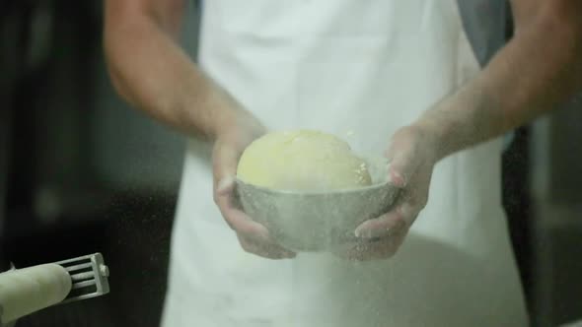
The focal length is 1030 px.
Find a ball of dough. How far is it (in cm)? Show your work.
Location: (302, 163)
Opposite edges: (241, 159), (366, 166)
Apparent size = √((366 - 241)² + (166 - 159)²) = 125 px
True size ≈ 16.2 cm
Distance = focal length × true size / apparent size = 1030 × 16.2 / 125 = 133.5 cm
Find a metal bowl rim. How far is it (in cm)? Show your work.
Location: (318, 193)
Opposite edges: (237, 183), (399, 187)
Apparent size = √((399 - 237)² + (187 - 183)²) = 162 px
True size ≈ 20.4 cm
Distance = focal length × true size / apparent size = 1030 × 20.4 / 162 = 129.7 cm
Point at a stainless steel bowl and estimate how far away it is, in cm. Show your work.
Location: (318, 210)
Opposite edges: (253, 218), (395, 198)
Apparent size = √((395 - 253)² + (218 - 198)²) = 143 px
True size ≈ 18.3 cm
Distance = focal length × true size / apparent size = 1030 × 18.3 / 143 = 131.8 cm
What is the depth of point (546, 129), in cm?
151.9
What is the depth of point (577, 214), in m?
1.598
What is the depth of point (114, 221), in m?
1.502
